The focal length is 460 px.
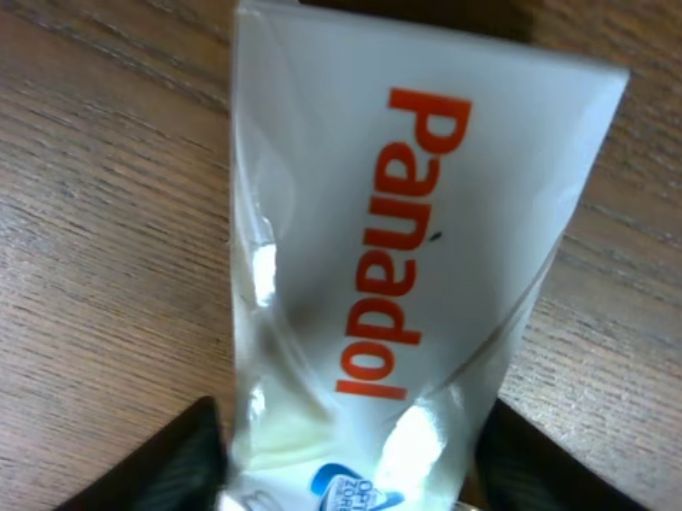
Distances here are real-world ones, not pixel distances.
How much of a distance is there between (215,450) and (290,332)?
0.120 feet

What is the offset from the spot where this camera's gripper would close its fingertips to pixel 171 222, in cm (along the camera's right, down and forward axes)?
(-3.8, -4.1, 0.4)

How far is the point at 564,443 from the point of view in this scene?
121 mm

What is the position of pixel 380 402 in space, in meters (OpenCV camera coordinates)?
(0.006, 0.024, 0.074)

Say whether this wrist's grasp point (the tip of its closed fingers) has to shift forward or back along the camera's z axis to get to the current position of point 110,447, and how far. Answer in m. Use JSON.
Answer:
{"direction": "forward", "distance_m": 0.032}

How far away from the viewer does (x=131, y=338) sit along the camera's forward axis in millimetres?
112

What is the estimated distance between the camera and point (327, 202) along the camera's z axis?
63mm

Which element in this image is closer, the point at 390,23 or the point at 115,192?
the point at 390,23

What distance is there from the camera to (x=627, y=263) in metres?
0.099

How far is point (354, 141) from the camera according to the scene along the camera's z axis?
0.061 meters

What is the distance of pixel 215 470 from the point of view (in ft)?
0.292

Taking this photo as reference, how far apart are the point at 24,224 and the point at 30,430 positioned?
61mm

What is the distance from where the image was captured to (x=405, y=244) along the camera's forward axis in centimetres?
6.5

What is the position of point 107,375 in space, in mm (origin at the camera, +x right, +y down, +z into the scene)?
(-59, 30, 117)

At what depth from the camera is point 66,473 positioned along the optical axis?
0.132 metres

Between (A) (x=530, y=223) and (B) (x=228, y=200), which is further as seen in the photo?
(B) (x=228, y=200)

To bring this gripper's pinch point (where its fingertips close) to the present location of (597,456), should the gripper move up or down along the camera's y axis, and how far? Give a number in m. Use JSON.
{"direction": "down", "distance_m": 0.021}

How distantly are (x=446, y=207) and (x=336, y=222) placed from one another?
0.050 ft

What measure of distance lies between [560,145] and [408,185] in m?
0.021

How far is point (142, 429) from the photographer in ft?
0.406

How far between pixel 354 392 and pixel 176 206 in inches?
2.13

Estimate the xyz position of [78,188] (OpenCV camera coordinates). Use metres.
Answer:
(-0.054, -0.014, 0.096)

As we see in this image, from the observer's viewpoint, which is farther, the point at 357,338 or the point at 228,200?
the point at 228,200

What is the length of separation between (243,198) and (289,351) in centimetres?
2.4

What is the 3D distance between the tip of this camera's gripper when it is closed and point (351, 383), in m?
0.026
